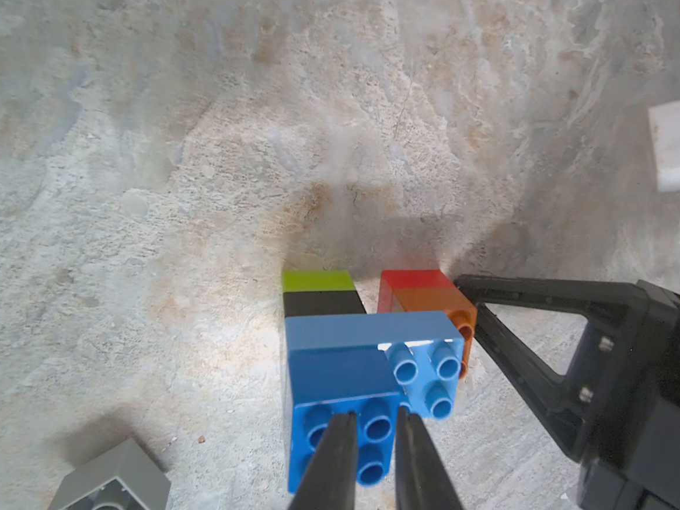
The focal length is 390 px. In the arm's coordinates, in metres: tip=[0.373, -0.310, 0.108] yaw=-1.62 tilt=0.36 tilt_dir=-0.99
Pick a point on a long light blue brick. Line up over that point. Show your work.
Long light blue brick: pixel (368, 329)
Spot straight below the gripper: (346, 341)
Gap right in the picture ≈ 0.009 m
Gap up in the picture ≈ -0.002 m
Picture right, in the arm's axes = (cos(yaw), sin(yaw)) = (cos(-1.62), sin(-1.62)) = (-0.049, -0.999)
Picture up, in the arm's axes = (-sin(yaw), cos(yaw)) = (0.999, -0.049)
Move = gap right × picture right + gap up × picture up = 0.009 × (-0.049, -0.999) + (-0.002) × (0.999, -0.049) = (-0.002, -0.009) m
Target = tip + move = (0.373, -0.310) + (-0.002, -0.009) = (0.371, -0.319) m
Length of the move = √((-0.002)² + (-0.009)²) = 0.009 m
Lined up before moving (within 0.02 m)? 0.009 < 0.02, so yes
